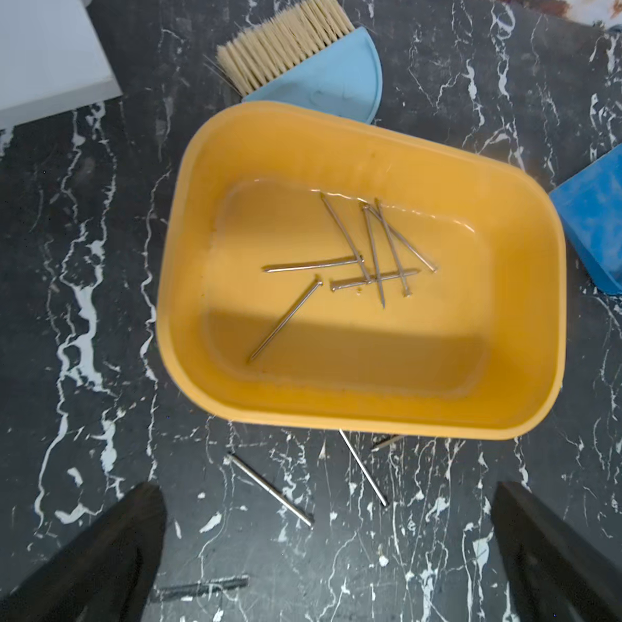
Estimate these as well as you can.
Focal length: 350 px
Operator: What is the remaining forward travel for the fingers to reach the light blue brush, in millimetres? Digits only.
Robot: 247
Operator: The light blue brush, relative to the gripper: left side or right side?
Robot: left
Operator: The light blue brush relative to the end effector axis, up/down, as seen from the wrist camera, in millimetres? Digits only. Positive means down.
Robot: -123
